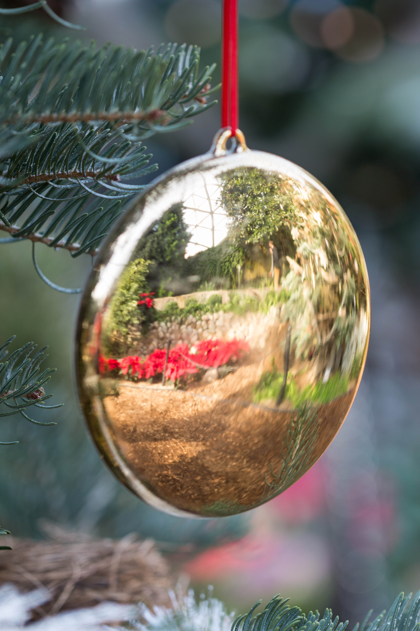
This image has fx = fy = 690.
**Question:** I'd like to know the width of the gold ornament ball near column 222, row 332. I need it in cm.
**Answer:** 8.5 cm

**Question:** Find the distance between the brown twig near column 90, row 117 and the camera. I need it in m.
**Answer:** 0.139 m

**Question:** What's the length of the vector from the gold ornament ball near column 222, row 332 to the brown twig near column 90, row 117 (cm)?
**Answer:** 5.3 cm

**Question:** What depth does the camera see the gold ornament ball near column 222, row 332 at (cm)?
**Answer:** 15.4 cm

